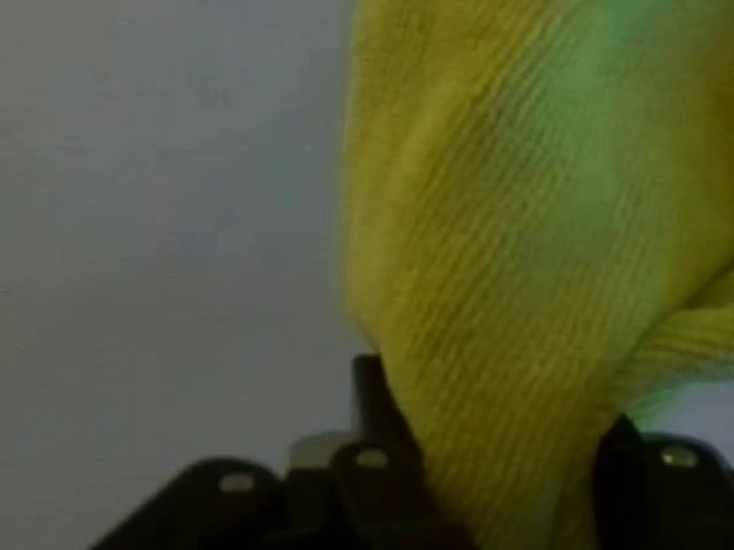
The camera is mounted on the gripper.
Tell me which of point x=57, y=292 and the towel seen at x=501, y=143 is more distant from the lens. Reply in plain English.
Point x=57, y=292, by depth.
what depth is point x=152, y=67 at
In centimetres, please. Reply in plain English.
Roughly 29.4 centimeters from the viewpoint.
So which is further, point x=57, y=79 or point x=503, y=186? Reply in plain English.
Point x=57, y=79 lies farther out.
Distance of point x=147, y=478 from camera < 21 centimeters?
no
